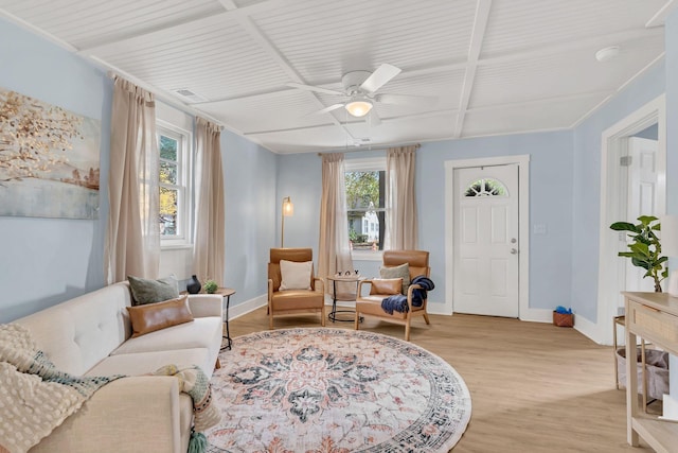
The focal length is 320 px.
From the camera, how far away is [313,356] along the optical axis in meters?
3.04

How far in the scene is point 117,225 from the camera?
2684mm

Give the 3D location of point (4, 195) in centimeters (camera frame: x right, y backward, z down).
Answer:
(-210, -202, -19)

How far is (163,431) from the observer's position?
1.16m

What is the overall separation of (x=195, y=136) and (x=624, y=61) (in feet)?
13.6

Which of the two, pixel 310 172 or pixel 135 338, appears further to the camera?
pixel 310 172

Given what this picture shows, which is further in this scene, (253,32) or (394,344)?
(394,344)

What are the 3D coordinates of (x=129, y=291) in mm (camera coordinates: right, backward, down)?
(-1676, -2578, 518)

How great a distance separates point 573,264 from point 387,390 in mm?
3264

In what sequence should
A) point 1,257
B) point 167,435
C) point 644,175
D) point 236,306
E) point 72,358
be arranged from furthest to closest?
point 236,306, point 644,175, point 1,257, point 72,358, point 167,435

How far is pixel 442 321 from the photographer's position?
14.2 feet

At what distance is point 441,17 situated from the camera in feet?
6.61

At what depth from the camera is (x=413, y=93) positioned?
3188mm

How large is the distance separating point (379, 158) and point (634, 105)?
2.98 meters

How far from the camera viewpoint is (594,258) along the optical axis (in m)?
3.62

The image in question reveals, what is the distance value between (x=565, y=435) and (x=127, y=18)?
373 centimetres

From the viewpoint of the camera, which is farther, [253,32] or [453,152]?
[453,152]

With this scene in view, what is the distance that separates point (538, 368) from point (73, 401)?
3.28m

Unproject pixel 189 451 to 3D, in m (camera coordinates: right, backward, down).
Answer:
(-0.65, -1.39, 0.97)

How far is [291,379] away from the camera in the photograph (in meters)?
2.60

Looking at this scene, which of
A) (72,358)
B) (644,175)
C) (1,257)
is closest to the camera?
(72,358)

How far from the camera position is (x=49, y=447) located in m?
1.12

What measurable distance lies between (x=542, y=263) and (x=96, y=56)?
5307 millimetres
